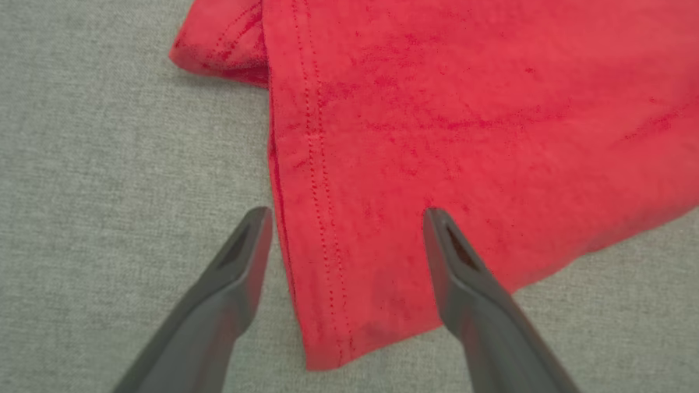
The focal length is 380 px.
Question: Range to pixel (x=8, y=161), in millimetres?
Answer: about 131 mm

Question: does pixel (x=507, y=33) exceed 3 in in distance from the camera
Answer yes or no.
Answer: yes

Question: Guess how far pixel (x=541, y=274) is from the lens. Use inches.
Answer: about 6.0 in

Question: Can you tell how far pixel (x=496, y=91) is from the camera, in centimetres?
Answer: about 16.2 cm

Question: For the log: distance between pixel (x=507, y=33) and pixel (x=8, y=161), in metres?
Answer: about 0.206 m

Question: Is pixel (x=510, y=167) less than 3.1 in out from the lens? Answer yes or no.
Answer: no

